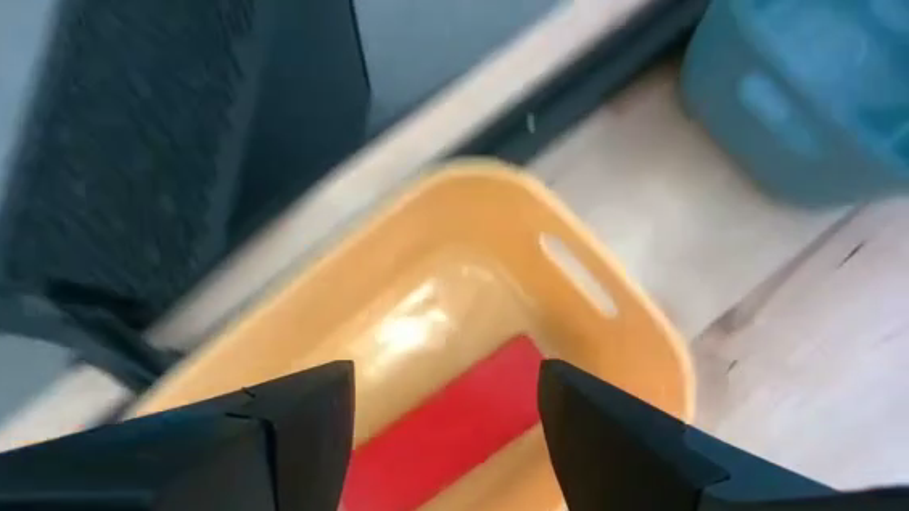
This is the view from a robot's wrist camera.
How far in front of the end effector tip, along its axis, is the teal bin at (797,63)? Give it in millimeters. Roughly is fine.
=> Roughly 75 millimeters ahead of the tips.
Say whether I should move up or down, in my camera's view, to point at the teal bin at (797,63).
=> Shift up, then it points at the teal bin at (797,63).
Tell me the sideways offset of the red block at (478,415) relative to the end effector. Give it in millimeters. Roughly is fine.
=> About 18 millimeters right.
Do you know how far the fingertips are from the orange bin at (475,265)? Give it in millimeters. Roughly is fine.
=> 103 millimeters.
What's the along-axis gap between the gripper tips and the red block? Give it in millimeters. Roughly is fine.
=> It's 62 millimeters.
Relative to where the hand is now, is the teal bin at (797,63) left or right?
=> From what I can see, right.
